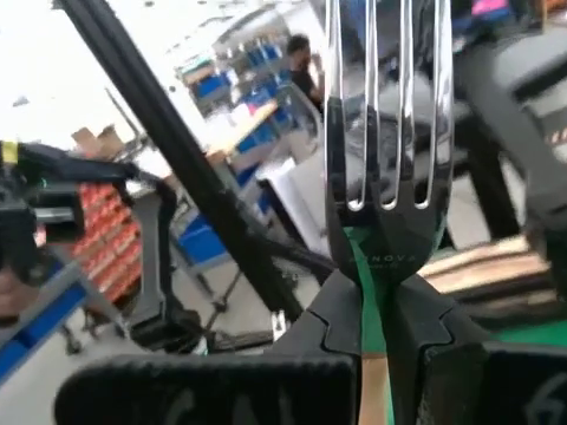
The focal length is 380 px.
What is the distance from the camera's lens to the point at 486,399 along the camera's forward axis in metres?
0.041

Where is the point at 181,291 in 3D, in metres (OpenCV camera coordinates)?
(-0.779, 0.607, 3.036)

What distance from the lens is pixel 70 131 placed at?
3874mm

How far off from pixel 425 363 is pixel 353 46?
59 mm

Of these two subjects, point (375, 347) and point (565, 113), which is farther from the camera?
point (565, 113)

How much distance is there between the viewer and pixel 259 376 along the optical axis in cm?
3.5

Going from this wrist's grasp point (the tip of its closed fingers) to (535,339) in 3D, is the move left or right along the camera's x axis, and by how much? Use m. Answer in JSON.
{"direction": "right", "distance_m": 0.267}

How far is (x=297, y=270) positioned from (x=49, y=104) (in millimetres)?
4129

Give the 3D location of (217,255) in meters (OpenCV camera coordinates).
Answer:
(-0.385, 0.258, 2.337)

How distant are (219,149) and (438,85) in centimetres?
216.8

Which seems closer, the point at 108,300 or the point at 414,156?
the point at 414,156

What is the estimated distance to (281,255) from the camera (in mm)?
486

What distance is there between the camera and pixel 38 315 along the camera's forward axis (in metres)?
2.601

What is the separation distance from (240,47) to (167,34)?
0.835 metres

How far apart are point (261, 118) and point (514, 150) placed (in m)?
2.434

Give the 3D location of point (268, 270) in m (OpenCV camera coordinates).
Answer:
(-0.018, 0.076, 0.504)

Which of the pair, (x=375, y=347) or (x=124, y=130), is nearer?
(x=375, y=347)

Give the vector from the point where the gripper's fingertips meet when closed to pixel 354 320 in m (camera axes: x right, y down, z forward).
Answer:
(-0.008, 0.001, -0.038)

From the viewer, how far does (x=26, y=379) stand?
2.870 m

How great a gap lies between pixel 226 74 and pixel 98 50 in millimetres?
4473

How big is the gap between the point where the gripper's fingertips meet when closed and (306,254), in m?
0.372

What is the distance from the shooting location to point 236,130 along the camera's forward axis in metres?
2.448

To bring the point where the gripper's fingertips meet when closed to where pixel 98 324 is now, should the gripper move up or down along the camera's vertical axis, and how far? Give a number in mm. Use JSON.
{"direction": "down", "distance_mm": 901}

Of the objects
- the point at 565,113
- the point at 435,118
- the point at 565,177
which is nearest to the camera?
the point at 435,118

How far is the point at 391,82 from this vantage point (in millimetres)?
73

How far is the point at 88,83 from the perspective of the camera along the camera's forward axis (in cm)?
377.9

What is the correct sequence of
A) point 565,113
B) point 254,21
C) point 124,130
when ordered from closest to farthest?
point 565,113, point 124,130, point 254,21
